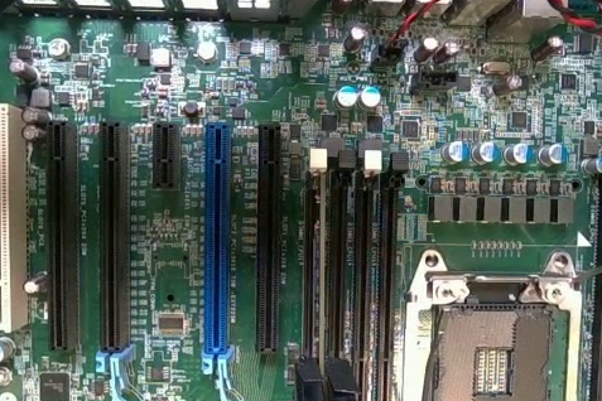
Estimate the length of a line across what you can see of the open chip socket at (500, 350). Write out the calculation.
True size ≈ 7.7 cm
Edges: (404, 349), (579, 352)
Apparent size = √((579 - 404)² + (352 - 349)²) = 175 px
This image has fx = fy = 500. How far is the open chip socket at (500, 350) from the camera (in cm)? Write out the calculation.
Distance from the camera = focal length × true size / apparent size = 500 × 7.7 / 175 = 22.0 cm
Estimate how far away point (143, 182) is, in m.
0.201
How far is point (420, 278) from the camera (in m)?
0.207
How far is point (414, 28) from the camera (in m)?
0.201
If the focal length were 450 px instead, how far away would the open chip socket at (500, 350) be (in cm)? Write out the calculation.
Distance from the camera = focal length × true size / apparent size = 450 × 7.7 / 175 = 19.8 cm
